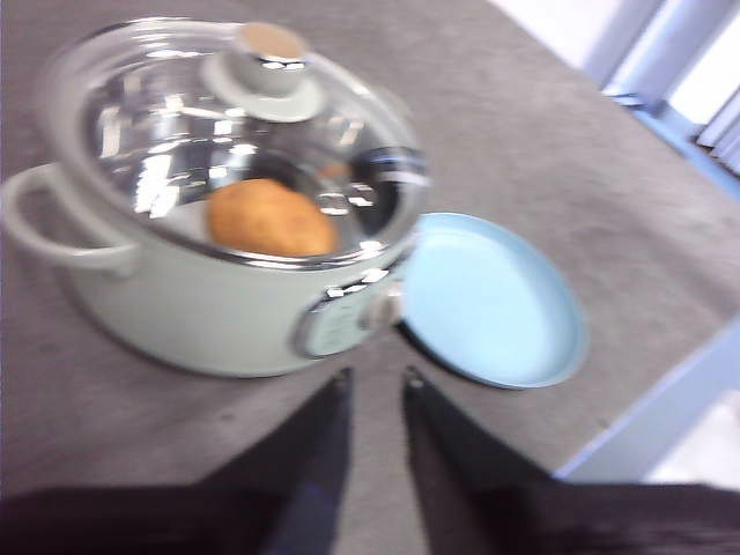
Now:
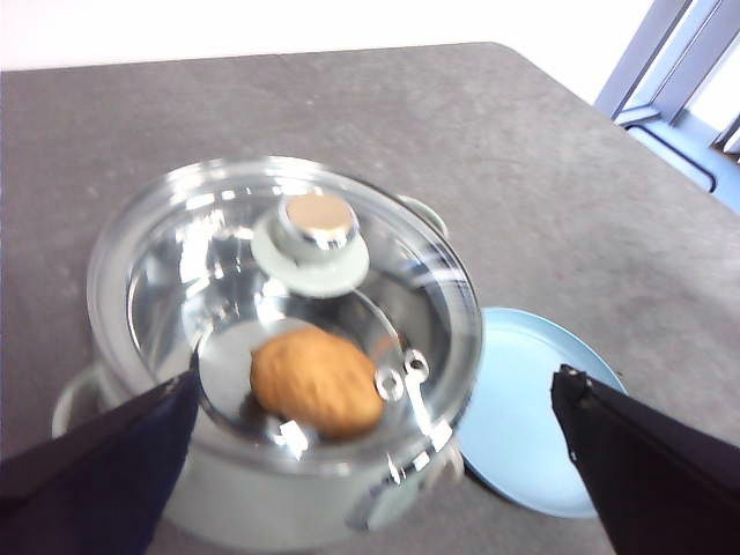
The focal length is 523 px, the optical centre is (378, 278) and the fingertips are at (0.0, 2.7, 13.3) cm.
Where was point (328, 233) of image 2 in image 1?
[280, 59]
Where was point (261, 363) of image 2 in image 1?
[215, 203]
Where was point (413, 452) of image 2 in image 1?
[355, 275]
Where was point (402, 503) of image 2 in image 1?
[344, 336]
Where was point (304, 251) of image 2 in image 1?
[257, 74]
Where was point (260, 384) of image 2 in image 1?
[212, 222]
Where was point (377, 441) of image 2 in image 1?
[320, 257]
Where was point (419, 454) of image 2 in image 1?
[361, 278]
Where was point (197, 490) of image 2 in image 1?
[141, 288]
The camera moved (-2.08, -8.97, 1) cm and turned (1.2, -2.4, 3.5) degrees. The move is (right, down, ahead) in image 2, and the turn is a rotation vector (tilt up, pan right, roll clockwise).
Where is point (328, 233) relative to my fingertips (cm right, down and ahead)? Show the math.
Same point in image 1: (280, 59)
Lens distortion: small
With the camera's turn undone = (280, 59) rotated by (-1.2, 2.4, -3.5) degrees = (291, 79)
Disparity in y = 79 - 233 = -154 px
Pixels from centre = 79 - 278 = -199 px
Depth = (focal length * move down - pixels from centre * move ahead) / disparity = (523 * (-8.97) - (-199) * 1) / (-154) = (-4691.31 - (-199)) / (-154) = -4492.31 / (-154) = 29.2 cm
Right of the camera = (x - centre x) * depth / focal length = (328 - 378) * 29.2 / 523 = -2.8 cm
Down from the camera = (y - centre y) * depth / focal length = (233 - 278) * 29.2 / 523 = -2.5 cm
Offset = (right, down, depth) - fingertips = (-2.8, -2.5, 29.2) - (0.0, 2.7, 13.3) = (-2.8, -5.2, 15.9) cm
Between the fingers? no
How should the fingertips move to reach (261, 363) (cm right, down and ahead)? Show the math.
Same point in image 1: (215, 203)
Lens distortion: small
With the camera's turn undone = (215, 203) rotated by (-1.2, 2.4, -3.5) degrees = (235, 224)
Disparity in y = 224 - 363 = -139 px
Pixels from centre = 224 - 278 = -54 px
Depth = (focal length * move down - pixels from centre * move ahead) / disparity = (523 * (-8.97) - (-54) * 1) / (-139) = (-4691.31 - (-54)) / (-139) = -4637.31 / (-139) = 33.4 cm
Right of the camera = (x - centre x) * depth / focal length = (261 - 378) * 33.4 / 523 = -7.5 cm
Down from the camera = (y - centre y) * depth / focal length = (363 - 278) * 33.4 / 523 = 5.4 cm
Offset = (right, down, depth) - fingertips = (-7.5, 5.4, 33.4) - (0.0, 2.7, 13.3) = (-7.5, 2.7, 20.1) cm
Between the fingers? no
